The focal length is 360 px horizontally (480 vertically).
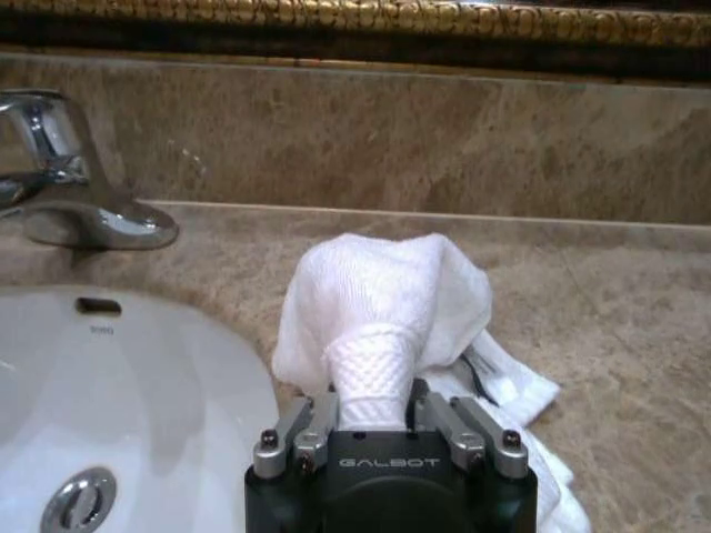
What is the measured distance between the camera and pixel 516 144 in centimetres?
40.2

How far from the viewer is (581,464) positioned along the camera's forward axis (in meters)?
0.22

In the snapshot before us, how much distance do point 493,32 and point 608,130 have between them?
163 mm

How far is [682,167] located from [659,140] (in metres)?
0.04

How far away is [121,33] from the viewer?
357 millimetres

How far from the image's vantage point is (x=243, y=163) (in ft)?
1.35

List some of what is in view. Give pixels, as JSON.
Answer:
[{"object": "white towel", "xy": [383, 293]}]

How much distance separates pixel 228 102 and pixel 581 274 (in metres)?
0.40

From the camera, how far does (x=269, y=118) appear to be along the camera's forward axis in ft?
1.28

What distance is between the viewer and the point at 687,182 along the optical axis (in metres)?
0.42

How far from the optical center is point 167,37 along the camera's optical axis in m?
0.36

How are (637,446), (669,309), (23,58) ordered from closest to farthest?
(637,446), (669,309), (23,58)

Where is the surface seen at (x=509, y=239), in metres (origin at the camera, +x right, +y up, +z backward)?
(0.171, 0.028, -0.406)

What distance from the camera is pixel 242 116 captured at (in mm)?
391

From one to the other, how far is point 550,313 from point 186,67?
0.40 m

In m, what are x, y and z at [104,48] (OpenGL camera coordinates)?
(-0.265, 0.175, -0.367)

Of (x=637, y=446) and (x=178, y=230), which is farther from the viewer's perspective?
(x=178, y=230)
